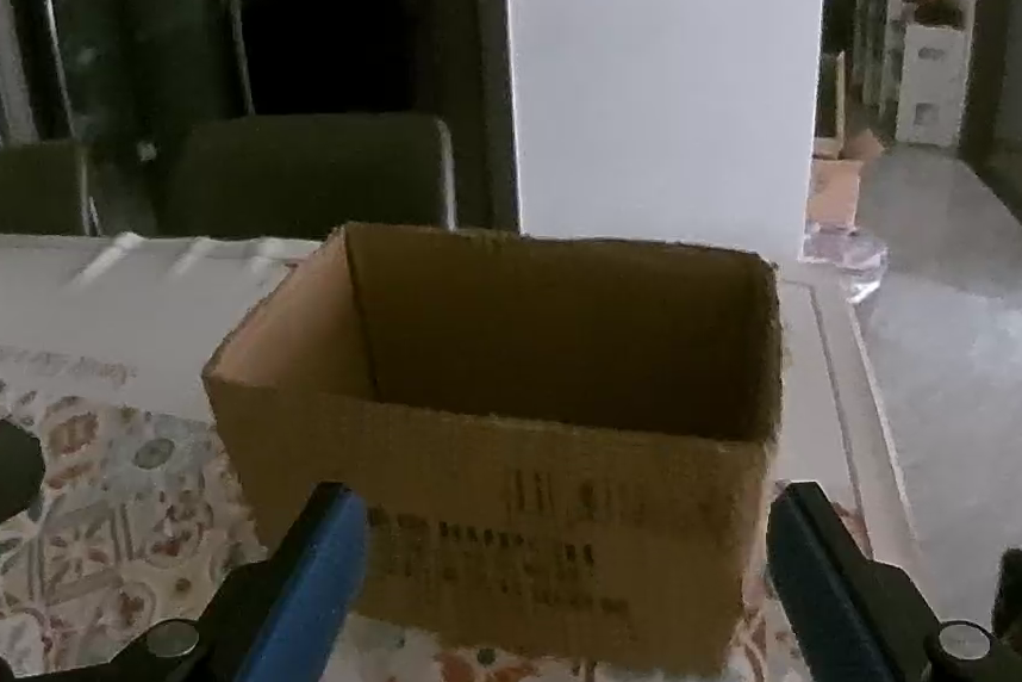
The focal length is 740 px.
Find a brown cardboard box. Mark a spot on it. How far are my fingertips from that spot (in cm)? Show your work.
Where the fingertips would meet: at (574, 495), depth ≈ 12.9 cm
Brown cardboard box: at (486, 363), depth ≈ 41.8 cm
Ahead = object depth - fingertip depth = 41.8 - 12.9 = 28.9 cm
Right of the fingertips ≈ -4.8 cm
Down from the fingertips ≈ 0.4 cm
Straight-line distance = √(ahead² + right² + down²) = √(28.9² + (-4.8)² + 0.4²) = 29.3 cm
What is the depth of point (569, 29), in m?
1.341
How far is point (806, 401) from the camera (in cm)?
49.3
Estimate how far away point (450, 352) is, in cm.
42.0
